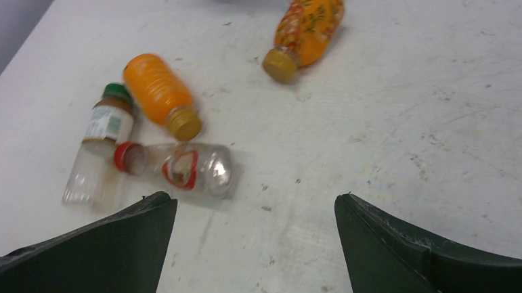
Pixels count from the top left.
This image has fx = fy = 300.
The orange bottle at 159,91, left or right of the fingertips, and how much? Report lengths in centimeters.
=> 11.5 to the left
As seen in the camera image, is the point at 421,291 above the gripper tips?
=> no
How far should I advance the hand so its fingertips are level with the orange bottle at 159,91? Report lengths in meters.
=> 0.204
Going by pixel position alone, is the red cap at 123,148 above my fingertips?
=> yes
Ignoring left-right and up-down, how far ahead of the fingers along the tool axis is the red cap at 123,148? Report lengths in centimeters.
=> 15.3
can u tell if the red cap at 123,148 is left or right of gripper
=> left
